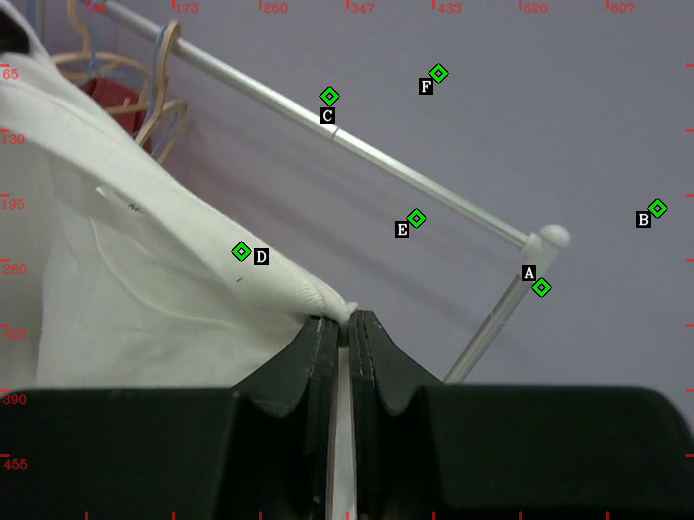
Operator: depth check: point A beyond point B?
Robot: Yes.
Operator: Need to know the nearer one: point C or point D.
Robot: Point D.
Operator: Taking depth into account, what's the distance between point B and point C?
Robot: 477 millimeters.
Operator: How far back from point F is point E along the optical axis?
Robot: 96 millimeters.
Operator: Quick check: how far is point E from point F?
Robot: 213 millimeters.
